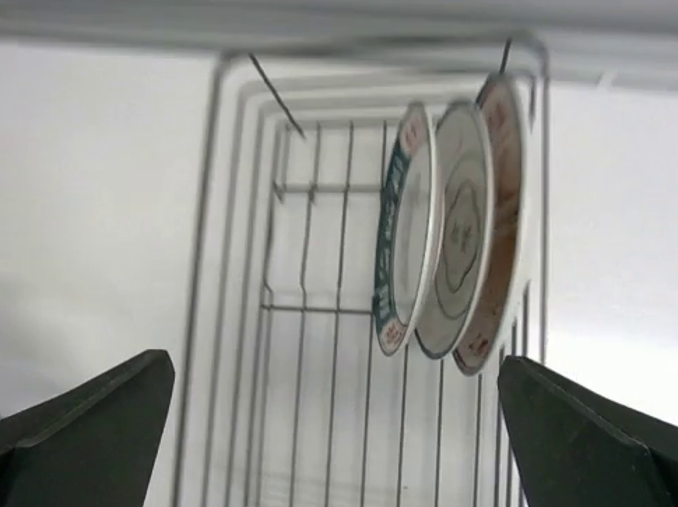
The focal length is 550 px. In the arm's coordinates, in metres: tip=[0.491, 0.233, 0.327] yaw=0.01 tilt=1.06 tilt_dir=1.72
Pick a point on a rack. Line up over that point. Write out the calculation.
Rack: pixel (354, 471)
Spot straight below the gripper: (429, 385)
Error right in the picture ≈ -0.064 m
Error up in the picture ≈ -0.070 m
Picture right, in the arm's axes = (cos(yaw), sin(yaw)) = (cos(0.01), sin(0.01)) = (1.000, 0.010)
Picture up, in the arm's axes = (-sin(yaw), cos(yaw)) = (-0.010, 1.000)
Move = error right * picture right + error up * picture up = -0.064 * (1.000, 0.010) + (-0.070) * (-0.010, 1.000) = (-0.063, -0.071) m
Goal = tip + move = (0.491, 0.233) + (-0.063, -0.071) = (0.428, 0.162) m
Length of the move = sqrt((-0.063)^2 + (-0.071)^2) = 0.095 m
Lined up before moving (within 0.02 m)? 0.095 >= 0.02, so no
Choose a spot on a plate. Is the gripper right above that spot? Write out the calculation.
Plate: pixel (463, 141)
Spot straight below the gripper: (429, 385)
Error right in the picture ≈ 0.038 m
Error up in the picture ≈ 0.134 m
Picture right, in the arm's axes = (cos(yaw), sin(yaw)) = (cos(0.01), sin(0.01)) = (1.000, 0.010)
Picture up, in the arm's axes = (-sin(yaw), cos(yaw)) = (-0.010, 1.000)
Move = error right * picture right + error up * picture up = 0.038 * (1.000, 0.010) + 0.134 * (-0.010, 1.000) = (0.037, 0.134) m
Goal = tip + move = (0.491, 0.233) + (0.037, 0.134) = (0.528, 0.367) m
Length of the move = sqrt(0.037^2 + 0.134^2) = 0.139 m
Lined up (within 0.02 m)? 0.139 >= 0.02, so no
